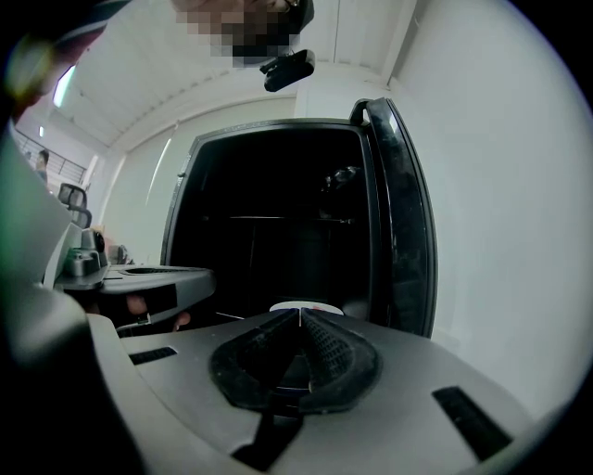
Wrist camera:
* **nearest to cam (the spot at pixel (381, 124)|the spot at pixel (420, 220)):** the spot at pixel (420, 220)
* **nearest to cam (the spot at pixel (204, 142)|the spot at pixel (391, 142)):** the spot at pixel (391, 142)
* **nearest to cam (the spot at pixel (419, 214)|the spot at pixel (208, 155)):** the spot at pixel (419, 214)
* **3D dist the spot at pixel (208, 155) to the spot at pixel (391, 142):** 14.8 inches
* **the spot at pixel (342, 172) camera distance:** 9.8 inches
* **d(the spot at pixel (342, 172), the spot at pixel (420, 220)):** 6.8 inches
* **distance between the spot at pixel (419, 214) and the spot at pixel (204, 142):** 16.4 inches
